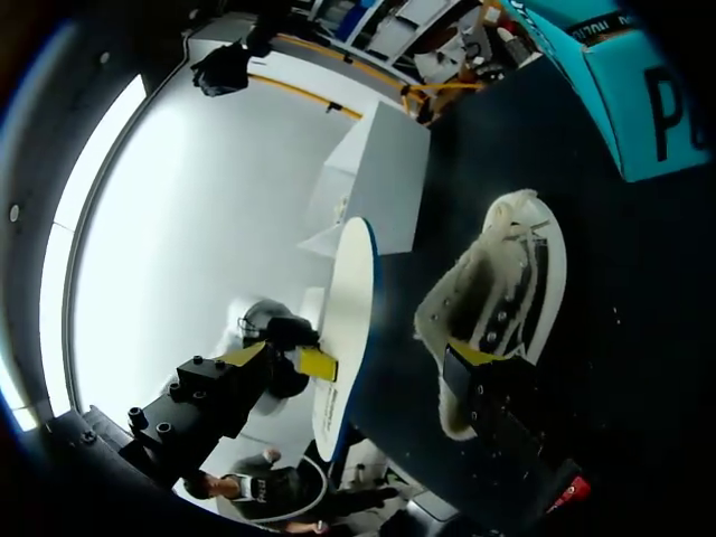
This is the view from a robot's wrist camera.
Quick one: the spot at pixel <364, 256> nearer the lens than the spot at pixel <341, 78>?
yes

From where this photo was taken, how far away is the spot at pixel <233, 224>?
1.38 metres

the camera and the spot at pixel <217, 250> more than 2.6 metres apart?
no

Distance, the spot at pixel <364, 256> to the insole located at <346, 335>?
0.07 metres

Give me the depth of the insole located at <346, 335>.
0.19 metres

What's the camera's distance to the spot at pixel <368, 446>?
1.33 metres

